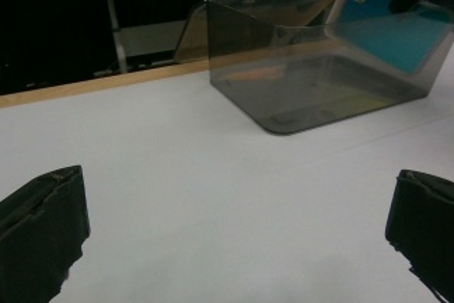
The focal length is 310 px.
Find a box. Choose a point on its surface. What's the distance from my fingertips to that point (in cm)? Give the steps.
Where the fingertips would meet: pixel (234, 188), depth ≈ 11.4 cm
Box: pixel (324, 77), depth ≈ 27.3 cm
Forward = object depth - fingertip depth = 27.3 - 11.4 = 15.9 cm
Right of the fingertips ≈ 9.5 cm
Down from the fingertips ≈ -8.9 cm
Straight-line distance = sqrt(forward^2 + right^2 + down^2) = sqrt(15.9^2 + 9.5^2 + (-8.9)^2) = 20.5 cm
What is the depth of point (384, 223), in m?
0.208
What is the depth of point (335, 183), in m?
0.242
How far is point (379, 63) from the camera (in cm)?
29.0
